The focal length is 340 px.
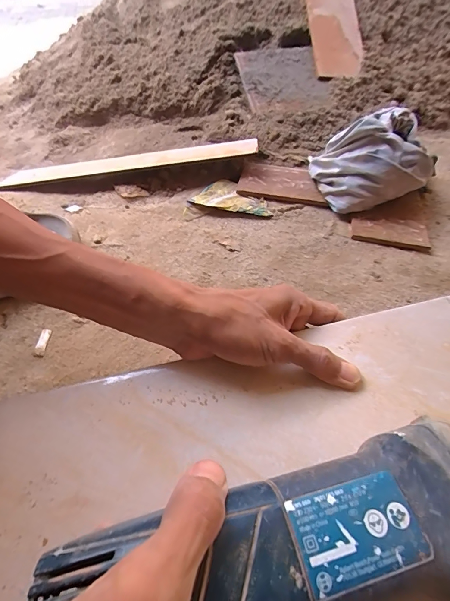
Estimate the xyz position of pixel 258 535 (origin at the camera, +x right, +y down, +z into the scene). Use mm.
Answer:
(14, 99, 145)

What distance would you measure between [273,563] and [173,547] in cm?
4.6

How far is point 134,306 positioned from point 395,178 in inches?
17.14

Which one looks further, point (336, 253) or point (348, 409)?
point (336, 253)

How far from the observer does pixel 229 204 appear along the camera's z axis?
54.8 centimetres

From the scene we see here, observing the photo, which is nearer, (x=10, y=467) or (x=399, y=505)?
(x=399, y=505)

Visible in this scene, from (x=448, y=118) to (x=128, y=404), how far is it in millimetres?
905

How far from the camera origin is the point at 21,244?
0.26 meters

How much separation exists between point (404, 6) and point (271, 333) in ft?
3.20

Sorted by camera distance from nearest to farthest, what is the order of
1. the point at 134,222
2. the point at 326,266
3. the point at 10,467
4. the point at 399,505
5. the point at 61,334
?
the point at 399,505 → the point at 10,467 → the point at 61,334 → the point at 326,266 → the point at 134,222

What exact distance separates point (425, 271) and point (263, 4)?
0.74 meters

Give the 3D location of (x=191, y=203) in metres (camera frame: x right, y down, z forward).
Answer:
(-0.054, -0.157, 0.554)

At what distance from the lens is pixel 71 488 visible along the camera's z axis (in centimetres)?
22.7

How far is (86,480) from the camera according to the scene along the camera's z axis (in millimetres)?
230

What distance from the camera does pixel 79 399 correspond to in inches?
10.23

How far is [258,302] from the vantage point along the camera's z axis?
0.26 meters

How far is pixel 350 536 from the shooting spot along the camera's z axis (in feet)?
0.49

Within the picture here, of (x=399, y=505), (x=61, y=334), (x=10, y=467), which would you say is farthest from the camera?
(x=61, y=334)

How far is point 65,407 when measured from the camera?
25.6cm

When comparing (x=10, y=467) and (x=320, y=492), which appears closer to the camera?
(x=320, y=492)

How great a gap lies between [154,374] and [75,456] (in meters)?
0.08

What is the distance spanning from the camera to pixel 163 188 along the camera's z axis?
0.63 m

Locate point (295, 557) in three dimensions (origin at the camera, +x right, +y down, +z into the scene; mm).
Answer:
(29, 106, 142)
